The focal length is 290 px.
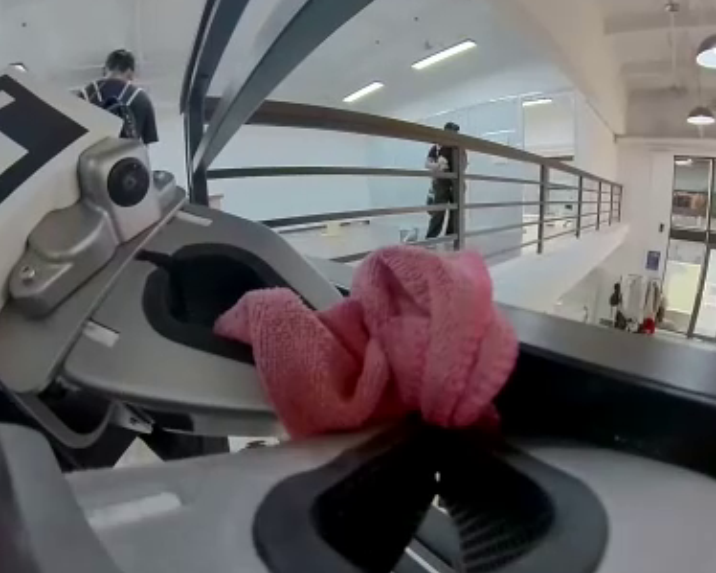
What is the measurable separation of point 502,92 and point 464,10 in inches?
61.96

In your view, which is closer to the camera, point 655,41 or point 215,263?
point 215,263

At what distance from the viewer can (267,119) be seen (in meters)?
0.904

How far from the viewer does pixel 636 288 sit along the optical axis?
4356 mm

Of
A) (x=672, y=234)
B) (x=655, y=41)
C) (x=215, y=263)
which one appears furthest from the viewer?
(x=672, y=234)

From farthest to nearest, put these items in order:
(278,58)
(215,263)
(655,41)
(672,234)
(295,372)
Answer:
(672,234) > (655,41) > (278,58) > (215,263) > (295,372)

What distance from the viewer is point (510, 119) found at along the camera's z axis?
391.9cm

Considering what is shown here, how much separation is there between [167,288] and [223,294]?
0.074 ft

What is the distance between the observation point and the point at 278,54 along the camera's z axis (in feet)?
0.596

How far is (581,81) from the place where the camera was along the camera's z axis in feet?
7.222

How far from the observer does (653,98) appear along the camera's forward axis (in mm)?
3125

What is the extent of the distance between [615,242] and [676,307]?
2.783 meters

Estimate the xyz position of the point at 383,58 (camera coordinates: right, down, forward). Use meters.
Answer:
(0.247, -4.073, 4.403)

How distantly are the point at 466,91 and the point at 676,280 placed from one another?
6.018m

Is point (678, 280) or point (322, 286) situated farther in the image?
point (678, 280)

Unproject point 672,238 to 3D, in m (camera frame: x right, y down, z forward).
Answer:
(6.430, -0.981, 3.711)

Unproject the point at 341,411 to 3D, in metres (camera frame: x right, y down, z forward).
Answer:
(-0.005, 0.034, 0.079)

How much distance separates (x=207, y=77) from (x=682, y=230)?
7525 millimetres

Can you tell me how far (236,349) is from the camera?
0.307ft

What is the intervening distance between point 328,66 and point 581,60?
4.621m

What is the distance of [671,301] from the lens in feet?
12.989

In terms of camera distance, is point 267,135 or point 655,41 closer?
point 655,41

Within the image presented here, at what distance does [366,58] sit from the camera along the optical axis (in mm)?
4589
